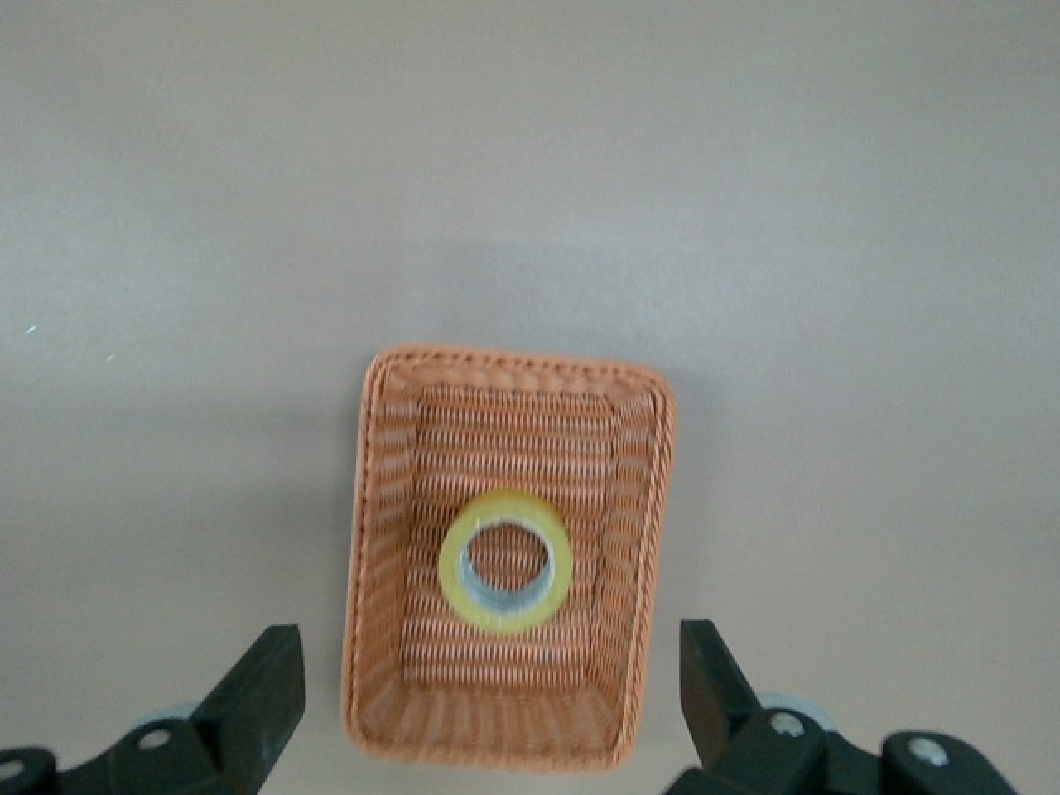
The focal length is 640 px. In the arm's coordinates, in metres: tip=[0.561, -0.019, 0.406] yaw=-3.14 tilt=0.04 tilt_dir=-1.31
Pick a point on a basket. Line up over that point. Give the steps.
Basket: pixel (388, 547)
Going straight down, the gripper lands at: (521, 434)
Gap right in the picture ≈ -0.110 m
Gap up in the picture ≈ -0.090 m
Picture right, in the arm's axes = (cos(yaw), sin(yaw)) = (cos(-3.14), sin(-3.14)) = (-1.000, -0.002)
Picture up, in the arm's axes = (-sin(yaw), cos(yaw)) = (0.002, -1.000)
Move = gap right × picture right + gap up × picture up = -0.110 × (-1.000, -0.002) + (-0.090) × (0.002, -1.000) = (0.110, 0.090) m
New position = tip + move = (0.561, -0.019) + (0.110, 0.090) = (0.671, 0.071) m
Distance to move = √(0.110² + 0.090²) = 0.142 m
Lined up before moving (within 0.02 m)? 0.142 ≥ 0.02, so no
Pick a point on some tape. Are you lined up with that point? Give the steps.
Tape: pixel (505, 616)
Going straight down, the gripper lands at: (521, 434)
Gap right in the picture ≈ -0.014 m
Gap up in the picture ≈ -0.149 m
Picture right, in the arm's axes = (cos(yaw), sin(yaw)) = (cos(-3.14), sin(-3.14)) = (-1.000, -0.002)
Picture up, in the arm's axes = (-sin(yaw), cos(yaw)) = (0.002, -1.000)
Move = gap right × picture right + gap up × picture up = -0.014 × (-1.000, -0.002) + (-0.149) × (0.002, -1.000) = (0.014, 0.149) m
New position = tip + move = (0.561, -0.019) + (0.014, 0.149) = (0.575, 0.130) m
Distance to move = √(0.014² + 0.149²) = 0.150 m
Lined up (within 0.02 m)? 0.150 ≥ 0.02, so no
